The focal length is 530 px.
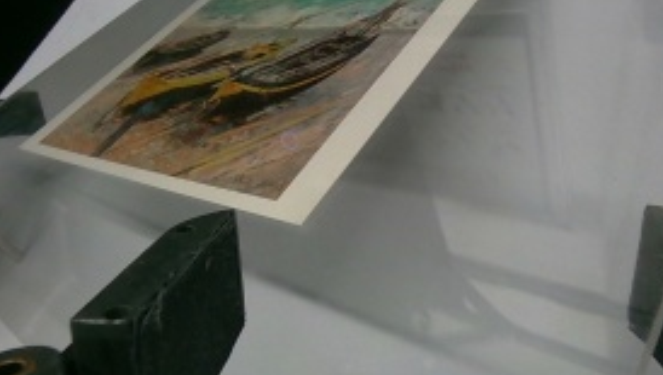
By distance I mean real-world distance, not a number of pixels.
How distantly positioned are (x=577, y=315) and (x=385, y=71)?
0.273 ft

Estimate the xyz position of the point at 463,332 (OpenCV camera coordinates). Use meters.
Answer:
(0.036, 0.040, 0.139)

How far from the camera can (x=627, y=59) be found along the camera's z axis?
15.1cm

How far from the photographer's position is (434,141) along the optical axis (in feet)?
0.588

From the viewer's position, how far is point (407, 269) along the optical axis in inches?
6.29

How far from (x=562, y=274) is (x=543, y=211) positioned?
0.020 metres

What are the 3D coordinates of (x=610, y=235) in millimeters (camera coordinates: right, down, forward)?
(72, 12, 127)

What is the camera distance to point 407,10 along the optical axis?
6.91 inches

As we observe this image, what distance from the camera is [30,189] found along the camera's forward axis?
0.358m

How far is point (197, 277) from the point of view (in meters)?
0.082

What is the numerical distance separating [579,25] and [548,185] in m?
0.061

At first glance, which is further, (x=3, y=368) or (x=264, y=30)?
(x=264, y=30)

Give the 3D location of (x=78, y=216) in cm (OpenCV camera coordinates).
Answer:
(-13.5, 1.6, 30.2)

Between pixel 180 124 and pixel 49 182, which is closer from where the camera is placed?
pixel 180 124

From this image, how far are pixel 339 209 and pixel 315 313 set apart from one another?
0.038 meters

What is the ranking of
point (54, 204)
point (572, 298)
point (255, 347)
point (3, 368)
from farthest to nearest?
point (54, 204), point (255, 347), point (572, 298), point (3, 368)

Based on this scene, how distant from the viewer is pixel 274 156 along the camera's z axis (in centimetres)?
14.5

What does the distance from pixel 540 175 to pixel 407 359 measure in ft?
0.215

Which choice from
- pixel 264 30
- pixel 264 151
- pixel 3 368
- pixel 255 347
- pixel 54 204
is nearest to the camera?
pixel 3 368

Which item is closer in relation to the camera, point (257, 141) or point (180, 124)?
point (257, 141)

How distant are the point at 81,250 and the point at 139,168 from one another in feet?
0.415

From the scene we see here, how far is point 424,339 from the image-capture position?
0.144 meters

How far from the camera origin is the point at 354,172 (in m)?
0.194
